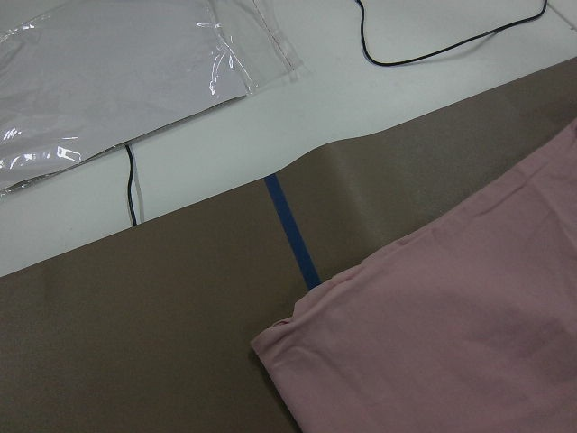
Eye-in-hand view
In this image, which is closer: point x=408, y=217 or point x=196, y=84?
Point x=408, y=217.
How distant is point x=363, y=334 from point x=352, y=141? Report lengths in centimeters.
15 cm.
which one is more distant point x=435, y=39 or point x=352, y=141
Point x=435, y=39.
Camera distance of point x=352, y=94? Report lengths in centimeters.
50 cm.
